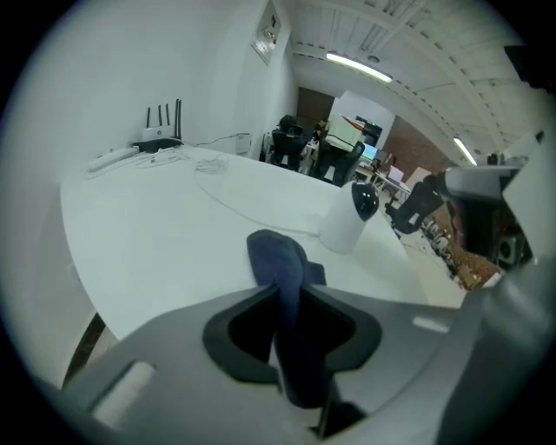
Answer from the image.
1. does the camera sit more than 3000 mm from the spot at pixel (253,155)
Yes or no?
No.
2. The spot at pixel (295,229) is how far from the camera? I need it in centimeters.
23 cm.
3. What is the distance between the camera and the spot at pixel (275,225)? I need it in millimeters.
228 mm.
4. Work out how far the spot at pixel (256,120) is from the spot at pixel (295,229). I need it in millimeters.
1599 mm.
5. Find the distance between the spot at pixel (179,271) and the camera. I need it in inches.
5 in.
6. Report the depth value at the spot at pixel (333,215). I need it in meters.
0.20 m.
